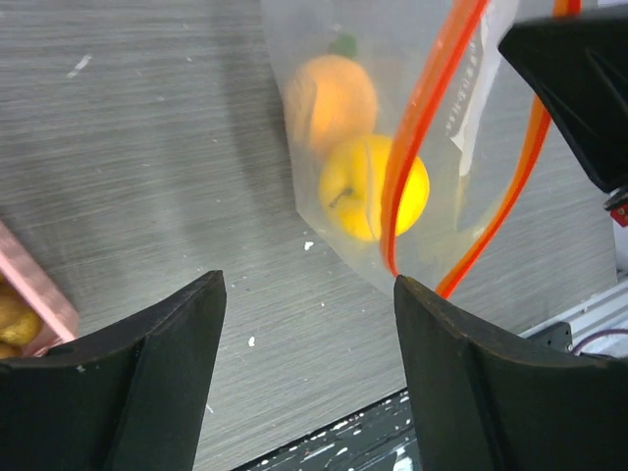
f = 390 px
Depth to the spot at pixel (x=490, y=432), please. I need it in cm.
7.0
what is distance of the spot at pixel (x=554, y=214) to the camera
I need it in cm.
53.7
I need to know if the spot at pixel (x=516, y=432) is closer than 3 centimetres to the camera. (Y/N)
N
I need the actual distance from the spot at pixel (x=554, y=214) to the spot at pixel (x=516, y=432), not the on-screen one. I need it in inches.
22.3
